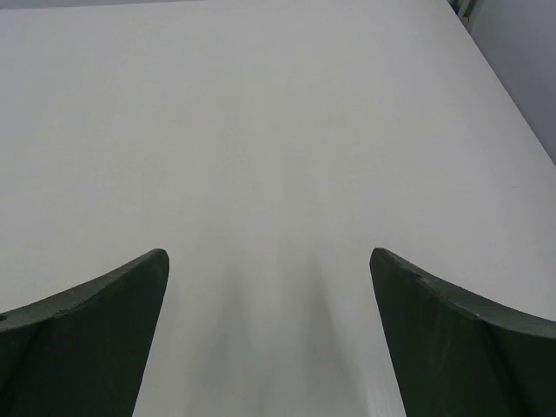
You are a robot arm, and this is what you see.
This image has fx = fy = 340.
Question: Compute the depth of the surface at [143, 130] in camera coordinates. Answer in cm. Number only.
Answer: 30.1

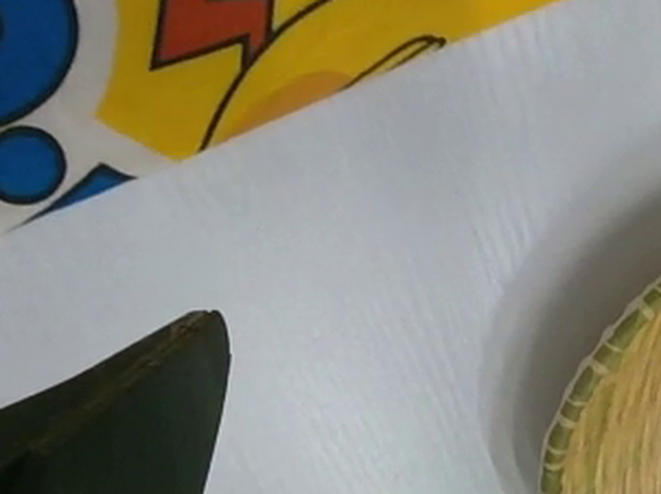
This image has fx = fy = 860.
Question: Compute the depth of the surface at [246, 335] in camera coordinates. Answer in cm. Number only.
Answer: 23.3

